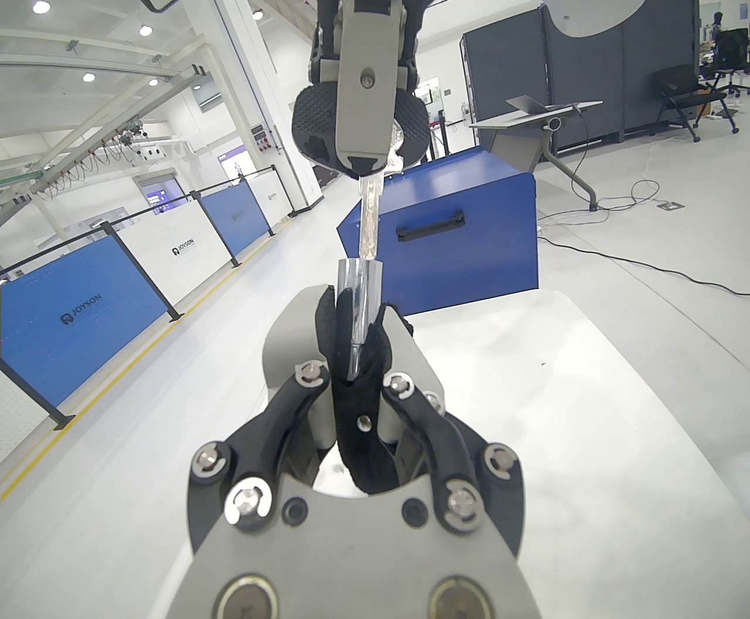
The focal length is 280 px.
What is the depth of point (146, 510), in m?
1.144
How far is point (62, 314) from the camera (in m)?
2.204
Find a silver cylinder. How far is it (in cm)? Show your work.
Location: (363, 276)
Endpoints: (353, 379), (361, 258)
Span in pixels = √((361 − 353)² + (379 − 258)²) = 121 px
Real span ≈ 4.9 cm
Distance = focal length × real span ÷ span in pixels = 280 × 4.9 ÷ 121 = 11.3 cm
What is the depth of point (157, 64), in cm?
427.8
